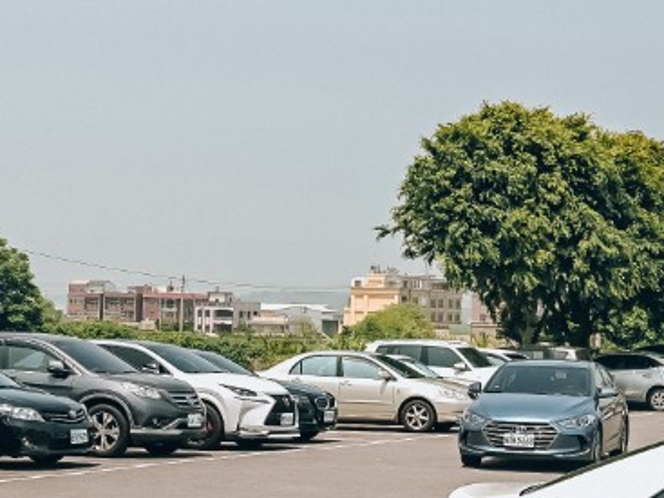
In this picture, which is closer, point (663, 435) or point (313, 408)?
point (313, 408)

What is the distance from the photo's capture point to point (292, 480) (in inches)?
840

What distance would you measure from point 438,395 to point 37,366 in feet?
33.7

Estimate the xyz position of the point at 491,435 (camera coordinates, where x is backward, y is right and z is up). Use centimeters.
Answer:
(-2405, 215, -253)

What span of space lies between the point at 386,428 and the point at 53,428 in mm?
14234

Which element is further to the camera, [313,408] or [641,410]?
[641,410]

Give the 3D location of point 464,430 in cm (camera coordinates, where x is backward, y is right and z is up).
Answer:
(-2424, 180, -247)

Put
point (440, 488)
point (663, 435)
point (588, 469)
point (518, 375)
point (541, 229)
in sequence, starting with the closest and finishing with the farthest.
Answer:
point (588, 469), point (440, 488), point (518, 375), point (663, 435), point (541, 229)

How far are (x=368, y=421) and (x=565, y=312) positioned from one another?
68.0ft

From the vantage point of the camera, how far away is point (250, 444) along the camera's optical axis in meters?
28.5

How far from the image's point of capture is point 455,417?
3340cm

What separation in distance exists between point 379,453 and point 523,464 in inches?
91.8

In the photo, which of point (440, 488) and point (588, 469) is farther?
point (440, 488)

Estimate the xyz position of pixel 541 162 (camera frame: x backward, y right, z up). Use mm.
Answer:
(-51762, 6091, 2517)

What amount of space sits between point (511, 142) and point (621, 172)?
17.1 ft

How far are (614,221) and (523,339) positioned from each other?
450cm

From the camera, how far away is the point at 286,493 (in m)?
19.6

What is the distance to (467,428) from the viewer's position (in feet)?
79.5

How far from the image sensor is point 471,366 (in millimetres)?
39840

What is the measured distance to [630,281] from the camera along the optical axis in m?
52.2

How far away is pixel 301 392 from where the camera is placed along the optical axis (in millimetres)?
29142

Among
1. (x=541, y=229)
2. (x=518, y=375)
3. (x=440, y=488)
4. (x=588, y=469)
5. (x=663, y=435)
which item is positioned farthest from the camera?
(x=541, y=229)

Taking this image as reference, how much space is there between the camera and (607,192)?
53.2 meters
